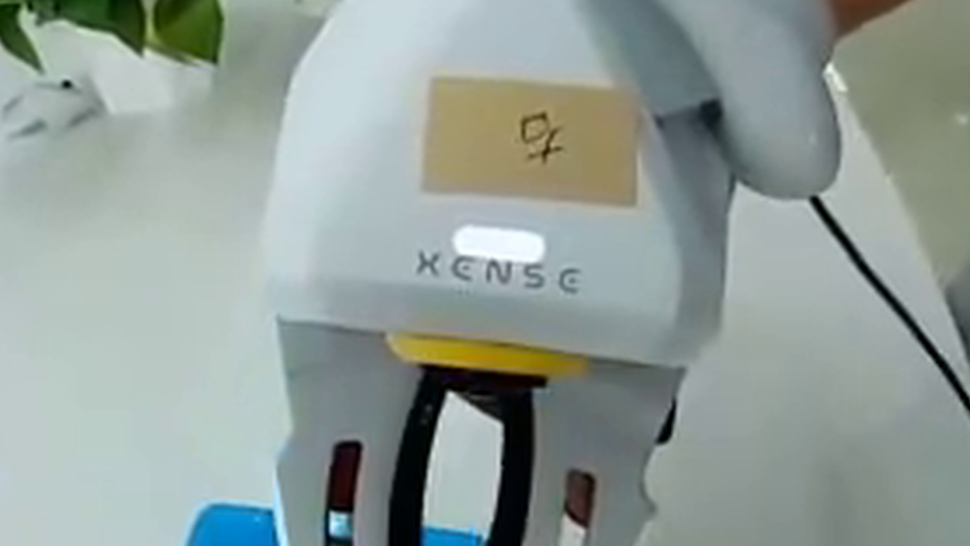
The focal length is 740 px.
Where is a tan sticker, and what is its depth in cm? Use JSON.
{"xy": [502, 134], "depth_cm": 8.5}
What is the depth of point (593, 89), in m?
0.085
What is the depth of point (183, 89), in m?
0.641
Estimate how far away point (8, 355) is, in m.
0.448
